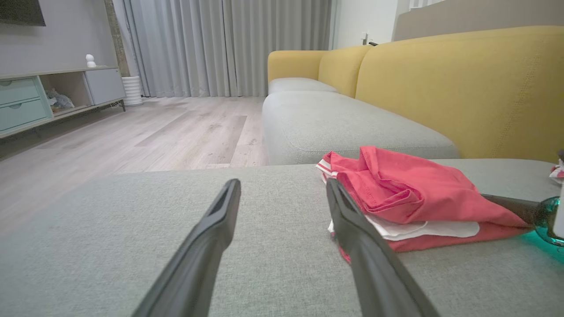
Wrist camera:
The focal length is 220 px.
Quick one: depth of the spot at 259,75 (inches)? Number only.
134.7

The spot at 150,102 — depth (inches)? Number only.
116.2

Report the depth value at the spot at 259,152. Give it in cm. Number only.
143.5

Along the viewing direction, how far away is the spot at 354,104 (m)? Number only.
1.007

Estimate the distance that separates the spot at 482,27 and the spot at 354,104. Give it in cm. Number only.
65.7

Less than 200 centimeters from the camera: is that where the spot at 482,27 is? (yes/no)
Yes.

